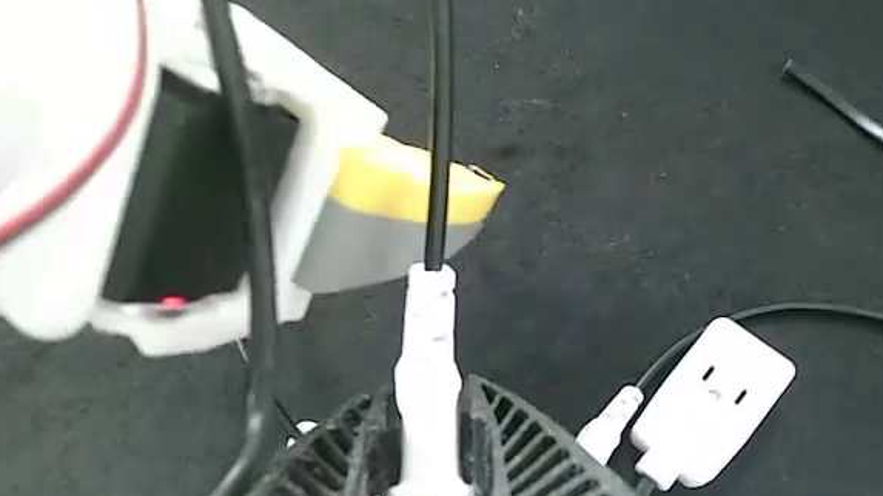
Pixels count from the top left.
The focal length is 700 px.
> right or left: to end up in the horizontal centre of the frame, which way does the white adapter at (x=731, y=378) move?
left
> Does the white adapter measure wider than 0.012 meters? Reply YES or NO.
YES
